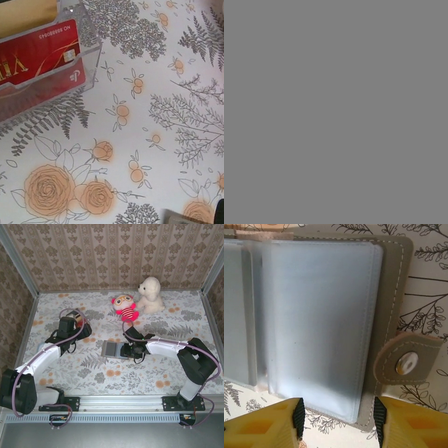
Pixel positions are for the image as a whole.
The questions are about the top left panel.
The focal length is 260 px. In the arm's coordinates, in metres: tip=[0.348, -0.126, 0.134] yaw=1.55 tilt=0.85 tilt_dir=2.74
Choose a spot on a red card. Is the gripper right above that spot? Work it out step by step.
Red card: at (25, 67)
Where the gripper would land: (37, 207)
Gap right in the image ≈ -0.020 m
Gap up in the image ≈ 0.098 m
Image right, in the arm's axes = (cos(yaw), sin(yaw)) = (cos(1.55), sin(1.55)) = (0.021, 1.000)
Image up, in the arm's axes = (-sin(yaw), cos(yaw)) = (-1.000, 0.021)
Move = gap right × image right + gap up × image up = -0.020 × (0.021, 1.000) + 0.098 × (-1.000, 0.021) = (-0.098, -0.018) m
Goal = tip + move = (0.348, -0.126) + (-0.098, -0.018) = (0.250, -0.144) m
Distance to move = √((-0.098)² + (-0.018)²) = 0.100 m
Lined up (within 0.02 m)? 0.100 ≥ 0.02, so no
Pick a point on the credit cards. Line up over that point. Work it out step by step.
Credit cards: at (9, 37)
Where the gripper would land: (37, 207)
Gap right in the image ≈ -0.034 m
Gap up in the image ≈ 0.111 m
Image right, in the arm's axes = (cos(yaw), sin(yaw)) = (cos(1.55), sin(1.55)) = (0.021, 1.000)
Image up, in the arm's axes = (-sin(yaw), cos(yaw)) = (-1.000, 0.021)
Move = gap right × image right + gap up × image up = -0.034 × (0.021, 1.000) + 0.111 × (-1.000, 0.021) = (-0.112, -0.032) m
Goal = tip + move = (0.348, -0.126) + (-0.112, -0.032) = (0.236, -0.158) m
Distance to move = √((-0.112)² + (-0.032)²) = 0.116 m
Lined up already (within 0.02 m)? 0.116 ≥ 0.02, so no
